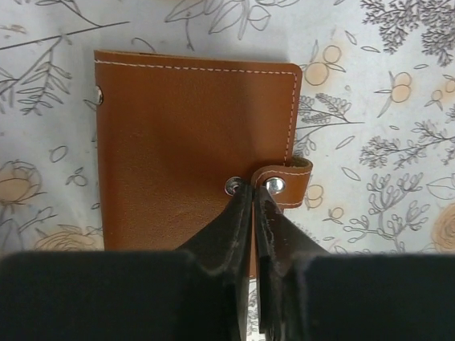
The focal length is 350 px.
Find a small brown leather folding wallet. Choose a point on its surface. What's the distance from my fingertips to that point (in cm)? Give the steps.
Where the fingertips would meet: pixel (253, 195), depth ≈ 14.9 cm
Small brown leather folding wallet: pixel (196, 116), depth ≈ 13.9 cm
Ahead = object depth - fingertip depth = 13.9 - 14.9 = -1.0 cm
Right of the fingertips ≈ -2.3 cm
Down from the fingertips ≈ -3.3 cm
Distance = sqrt(ahead^2 + right^2 + down^2) = sqrt((-1.0)^2 + (-2.3)^2 + (-3.3)^2) = 4.1 cm
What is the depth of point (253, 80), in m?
0.139
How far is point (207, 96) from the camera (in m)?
0.137
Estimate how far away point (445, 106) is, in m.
0.183
